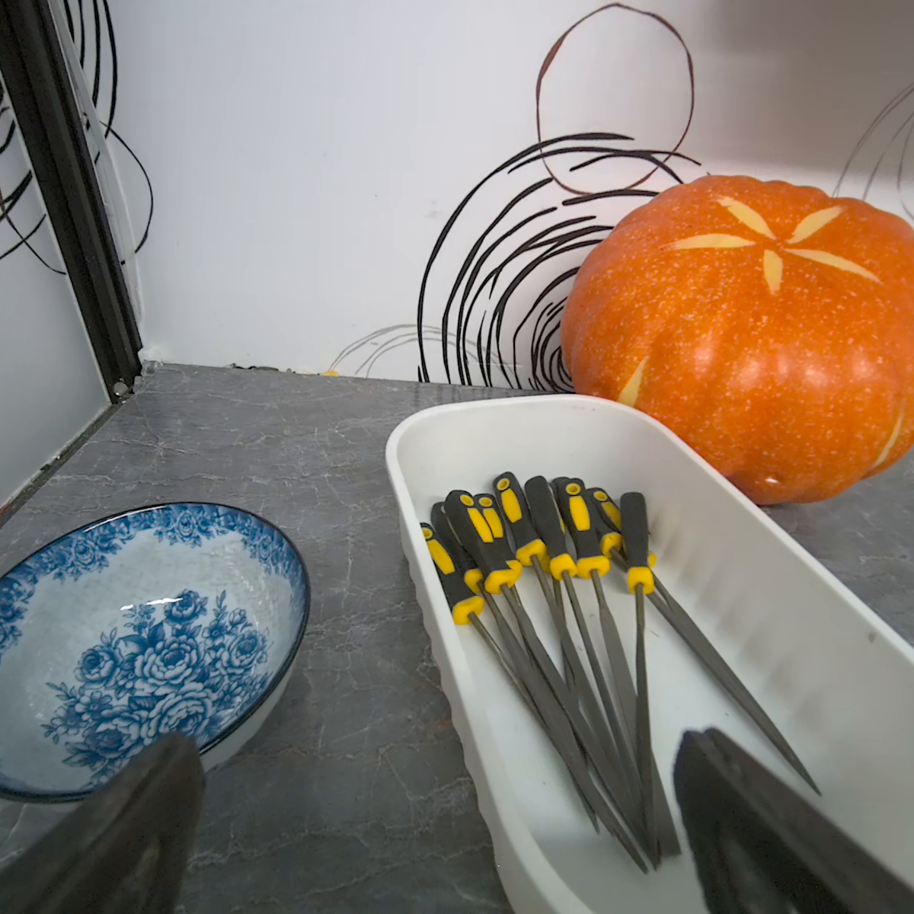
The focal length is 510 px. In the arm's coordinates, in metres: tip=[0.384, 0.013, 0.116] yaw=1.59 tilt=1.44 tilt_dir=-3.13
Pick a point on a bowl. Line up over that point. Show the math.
Bowl: at (59, 600)
Where the gripper would land: below the image
Error right in the image ≈ -0.148 m
Error up in the image ≈ 0.091 m
Image right, in the arm's axes = (cos(yaw), sin(yaw)) = (cos(1.59), sin(1.59)) = (-0.019, 1.000)
Image up, in the arm's axes = (-sin(yaw), cos(yaw)) = (-1.000, -0.019)
Move = error right × image right + error up × image up = -0.148 × (-0.019, 1.000) + 0.091 × (-1.000, -0.019) = (-0.088, -0.150) m
Target = tip + move = (0.384, 0.013) + (-0.088, -0.150) = (0.296, -0.137) m
Length of the move = √((-0.088)² + (-0.150)²) = 0.174 m
Lined up before the move (within 0.02 m)? 0.174 ≥ 0.02, so no
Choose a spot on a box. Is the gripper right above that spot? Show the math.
Box: at (834, 672)
Where the gripper would land: below the image
Error right in the image ≈ 0.165 m
Error up in the image ≈ 0.075 m
Image right, in the arm's axes = (cos(yaw), sin(yaw)) = (cos(1.59), sin(1.59)) = (-0.019, 1.000)
Image up, in the arm's axes = (-sin(yaw), cos(yaw)) = (-1.000, -0.019)
Move = error right × image right + error up × image up = 0.165 × (-0.019, 1.000) + 0.075 × (-1.000, -0.019) = (-0.078, 0.164) m
Target = tip + move = (0.384, 0.013) + (-0.078, 0.164) = (0.306, 0.177) m
Length of the move = √((-0.078)² + 0.164²) = 0.182 m
Lined up (within 0.02 m)? 0.182 ≥ 0.02, so no
